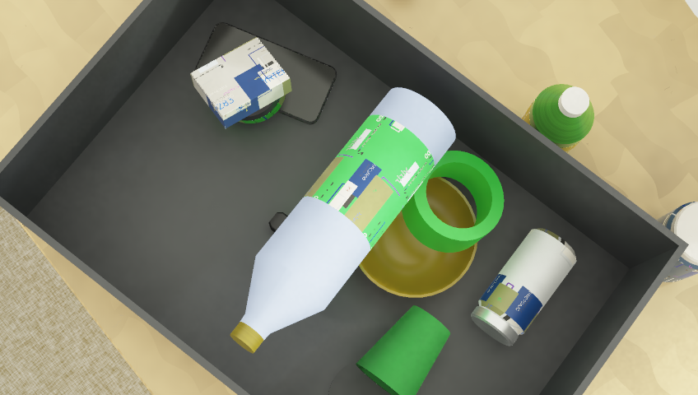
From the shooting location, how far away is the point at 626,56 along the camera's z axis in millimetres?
1366

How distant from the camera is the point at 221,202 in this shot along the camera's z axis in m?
1.297

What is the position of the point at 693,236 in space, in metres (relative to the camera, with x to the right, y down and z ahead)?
(0.366, 0.041, 1.190)

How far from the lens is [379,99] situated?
4.375 feet

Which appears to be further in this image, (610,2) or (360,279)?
(610,2)

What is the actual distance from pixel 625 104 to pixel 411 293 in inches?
14.06

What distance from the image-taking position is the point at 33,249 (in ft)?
6.253

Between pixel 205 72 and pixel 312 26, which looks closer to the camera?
pixel 205 72

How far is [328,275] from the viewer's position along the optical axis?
1.102 meters

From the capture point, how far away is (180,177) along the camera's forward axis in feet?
4.265

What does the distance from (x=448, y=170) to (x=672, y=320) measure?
0.320m

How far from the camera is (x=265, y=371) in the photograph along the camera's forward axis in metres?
1.261

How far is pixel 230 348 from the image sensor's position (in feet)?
4.146

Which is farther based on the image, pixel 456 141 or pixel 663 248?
pixel 456 141

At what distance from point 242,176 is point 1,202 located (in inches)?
11.56

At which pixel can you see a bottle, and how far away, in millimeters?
(344, 214), 1112 millimeters

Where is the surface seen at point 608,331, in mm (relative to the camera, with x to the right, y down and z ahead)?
(271, 139, 1168)

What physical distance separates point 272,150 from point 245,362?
9.77 inches
